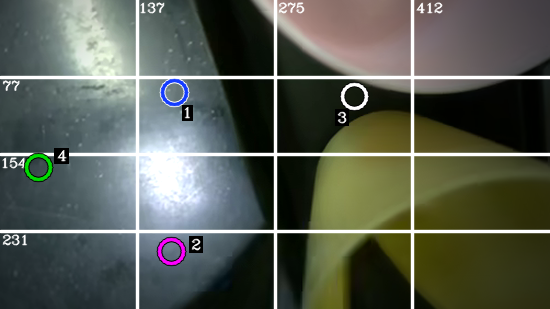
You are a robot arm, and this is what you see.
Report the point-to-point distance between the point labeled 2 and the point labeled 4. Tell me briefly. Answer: About 2.4 inches.
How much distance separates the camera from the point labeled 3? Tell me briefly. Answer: I'd say 5.4 inches.
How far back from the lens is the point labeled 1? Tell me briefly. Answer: Close to 5.4 inches.
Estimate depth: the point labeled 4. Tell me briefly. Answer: 5.5 inches or so.
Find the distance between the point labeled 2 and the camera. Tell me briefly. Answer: I'd estimate 6.2 inches.
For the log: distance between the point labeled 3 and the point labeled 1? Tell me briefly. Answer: Somewhere around 2.8 inches.
